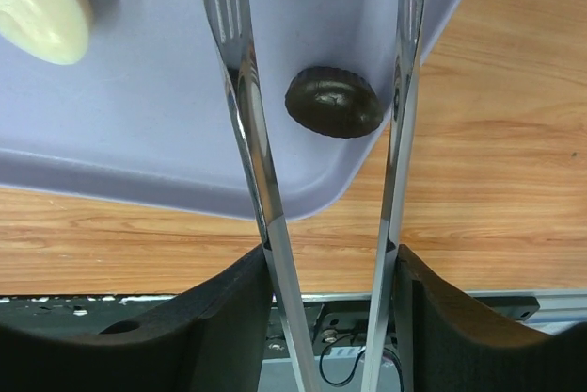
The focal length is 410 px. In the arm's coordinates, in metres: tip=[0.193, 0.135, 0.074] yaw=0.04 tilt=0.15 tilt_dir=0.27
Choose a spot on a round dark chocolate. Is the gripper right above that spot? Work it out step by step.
Round dark chocolate: pixel (333, 101)
Spot straight below the gripper: (318, 153)
Error right in the image ≈ 0.007 m
Error up in the image ≈ 0.040 m
Image right, in the arm's axes = (cos(yaw), sin(yaw)) = (cos(0.04), sin(0.04)) = (0.999, 0.040)
Image up, in the arm's axes = (-sin(yaw), cos(yaw)) = (-0.040, 0.999)
Move = error right × image right + error up × image up = 0.007 × (0.999, 0.040) + 0.040 × (-0.040, 0.999) = (0.005, 0.040) m
Target = tip + move = (0.193, 0.135) + (0.005, 0.040) = (0.198, 0.175) m
Distance to move = √(0.005² + 0.040²) = 0.040 m
Lined up (within 0.02 m)? 0.040 ≥ 0.02, so no
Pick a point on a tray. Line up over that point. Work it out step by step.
Tray: pixel (142, 137)
Spot straight below the gripper: (318, 153)
Error right in the image ≈ -0.071 m
Error up in the image ≈ 0.018 m
Image right, in the arm's axes = (cos(yaw), sin(yaw)) = (cos(0.04), sin(0.04)) = (0.999, 0.040)
Image up, in the arm's axes = (-sin(yaw), cos(yaw)) = (-0.040, 0.999)
Move = error right × image right + error up × image up = -0.071 × (0.999, 0.040) + 0.018 × (-0.040, 0.999) = (-0.072, 0.015) m
Target = tip + move = (0.193, 0.135) + (-0.072, 0.015) = (0.121, 0.150) m
Distance to move = √((-0.072)² + 0.015²) = 0.074 m
Already lined up (within 0.02 m)? 0.074 ≥ 0.02, so no
